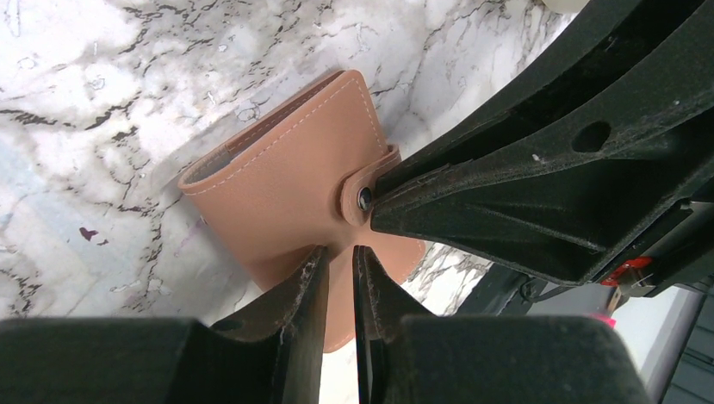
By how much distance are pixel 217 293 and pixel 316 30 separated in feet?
0.35

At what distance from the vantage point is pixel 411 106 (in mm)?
186

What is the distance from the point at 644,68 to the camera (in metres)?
0.09

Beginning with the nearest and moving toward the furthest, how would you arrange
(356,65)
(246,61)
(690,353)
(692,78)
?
1. (692,78)
2. (246,61)
3. (356,65)
4. (690,353)

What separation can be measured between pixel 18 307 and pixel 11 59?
65 millimetres

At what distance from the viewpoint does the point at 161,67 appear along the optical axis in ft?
0.36

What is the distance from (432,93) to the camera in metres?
0.19

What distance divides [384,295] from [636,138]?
69 millimetres

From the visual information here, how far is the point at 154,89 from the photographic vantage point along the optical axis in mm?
110

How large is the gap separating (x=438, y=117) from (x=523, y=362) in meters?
0.18

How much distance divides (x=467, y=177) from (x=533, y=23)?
0.603ft

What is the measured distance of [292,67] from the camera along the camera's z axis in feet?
0.45

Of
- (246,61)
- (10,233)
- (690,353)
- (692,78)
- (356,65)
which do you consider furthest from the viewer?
(690,353)

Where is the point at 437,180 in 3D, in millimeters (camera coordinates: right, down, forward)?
(27, -7, 127)

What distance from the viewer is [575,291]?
0.52 meters

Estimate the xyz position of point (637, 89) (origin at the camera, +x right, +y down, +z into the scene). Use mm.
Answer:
(66, -26, 86)

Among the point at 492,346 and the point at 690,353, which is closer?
the point at 492,346

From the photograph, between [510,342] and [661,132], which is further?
[661,132]

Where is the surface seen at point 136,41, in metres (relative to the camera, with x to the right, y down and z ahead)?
(-0.061, -0.044, 0.103)

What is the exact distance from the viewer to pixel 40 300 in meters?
0.10

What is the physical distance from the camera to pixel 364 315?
0.08 m

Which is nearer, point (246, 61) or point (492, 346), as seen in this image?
point (492, 346)

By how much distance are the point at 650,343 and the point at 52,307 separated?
2.70m
